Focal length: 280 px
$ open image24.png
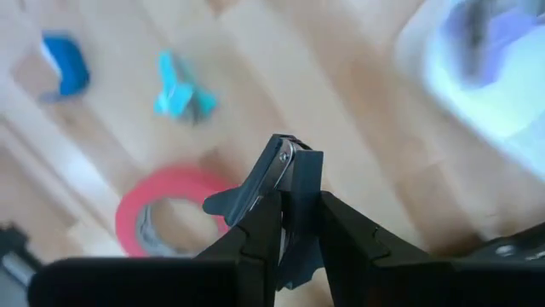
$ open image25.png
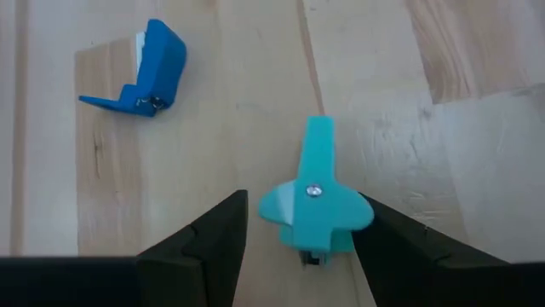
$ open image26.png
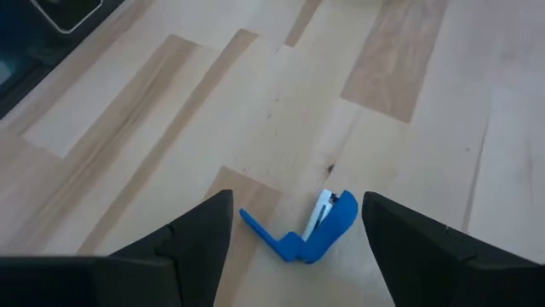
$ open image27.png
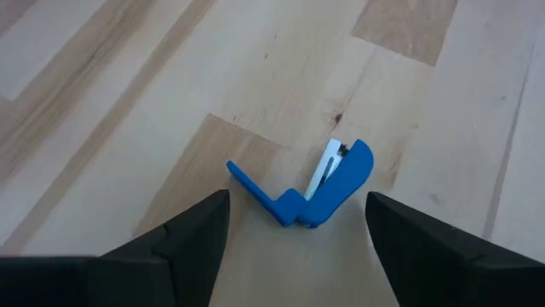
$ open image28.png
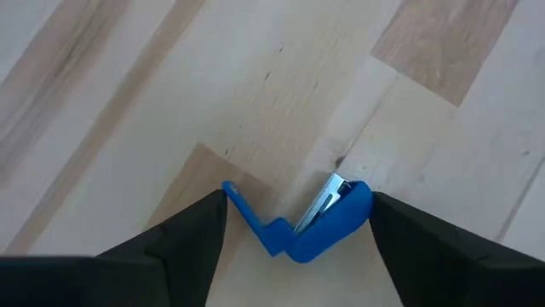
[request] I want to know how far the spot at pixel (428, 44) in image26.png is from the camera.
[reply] 19.2 centimetres.
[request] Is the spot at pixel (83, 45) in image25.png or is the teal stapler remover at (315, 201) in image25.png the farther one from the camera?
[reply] The spot at pixel (83, 45) in image25.png.
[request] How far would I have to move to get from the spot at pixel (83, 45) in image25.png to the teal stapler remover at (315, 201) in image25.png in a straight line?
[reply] 16.5 centimetres.
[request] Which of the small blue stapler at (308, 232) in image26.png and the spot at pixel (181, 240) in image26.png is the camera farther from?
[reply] The small blue stapler at (308, 232) in image26.png.
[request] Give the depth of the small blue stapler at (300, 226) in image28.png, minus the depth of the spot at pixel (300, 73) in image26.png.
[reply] -7.3 centimetres.
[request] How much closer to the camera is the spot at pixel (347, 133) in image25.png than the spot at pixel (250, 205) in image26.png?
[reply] 3.3 centimetres.
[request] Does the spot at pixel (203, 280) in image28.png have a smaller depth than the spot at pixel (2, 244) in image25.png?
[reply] Yes.
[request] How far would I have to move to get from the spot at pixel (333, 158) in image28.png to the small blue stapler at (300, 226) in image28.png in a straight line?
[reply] 3.2 centimetres.
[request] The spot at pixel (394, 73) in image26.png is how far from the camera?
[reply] 18.1 centimetres.
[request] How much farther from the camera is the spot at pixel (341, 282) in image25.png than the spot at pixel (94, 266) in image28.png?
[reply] 6.8 centimetres.
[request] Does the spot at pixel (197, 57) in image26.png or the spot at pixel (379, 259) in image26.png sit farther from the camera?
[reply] The spot at pixel (197, 57) in image26.png.
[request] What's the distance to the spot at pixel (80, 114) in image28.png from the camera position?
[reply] 11.7 centimetres.
